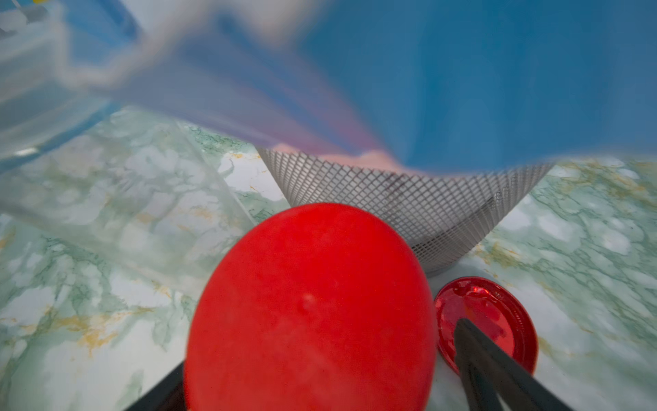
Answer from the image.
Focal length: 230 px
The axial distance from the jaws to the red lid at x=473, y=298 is 63 mm.
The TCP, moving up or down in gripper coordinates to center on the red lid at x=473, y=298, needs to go 52 mm down.
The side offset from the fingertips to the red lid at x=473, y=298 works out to 99 mm to the right.
